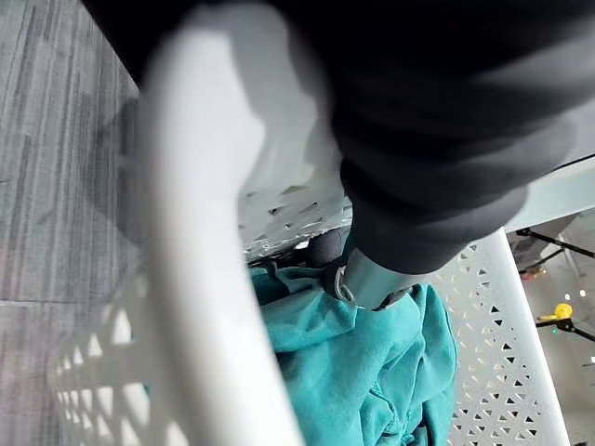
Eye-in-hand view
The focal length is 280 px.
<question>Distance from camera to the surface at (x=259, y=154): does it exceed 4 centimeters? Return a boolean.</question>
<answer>True</answer>
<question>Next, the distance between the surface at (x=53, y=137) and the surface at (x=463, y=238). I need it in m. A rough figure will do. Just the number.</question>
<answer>0.87</answer>
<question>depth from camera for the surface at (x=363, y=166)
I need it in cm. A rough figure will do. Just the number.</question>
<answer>6</answer>
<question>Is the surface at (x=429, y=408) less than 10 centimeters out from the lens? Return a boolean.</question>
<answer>False</answer>
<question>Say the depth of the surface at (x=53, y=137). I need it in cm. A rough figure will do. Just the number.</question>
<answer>64</answer>
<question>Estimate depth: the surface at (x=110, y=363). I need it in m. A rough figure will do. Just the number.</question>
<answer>0.15</answer>
